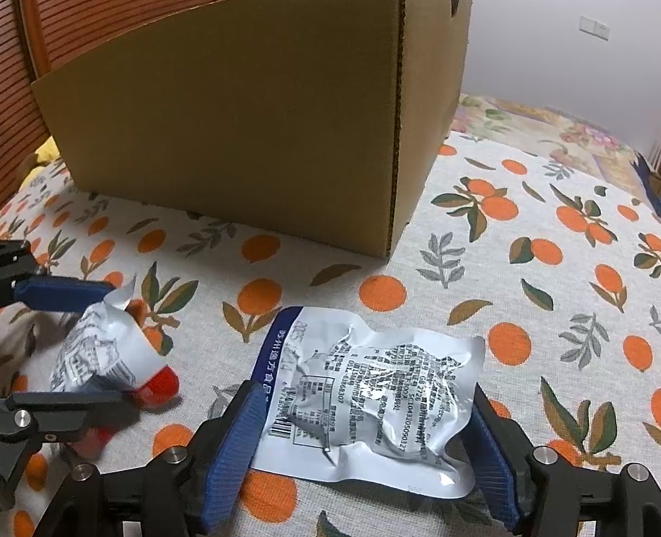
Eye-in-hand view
[INFO] viewer distance to the cardboard box at (265, 113): 128 mm
[INFO] viewer distance to the blue-edged snack pouch at (372, 387): 101 mm
[INFO] viewer distance to the orange-print tablecloth at (561, 320): 133 mm
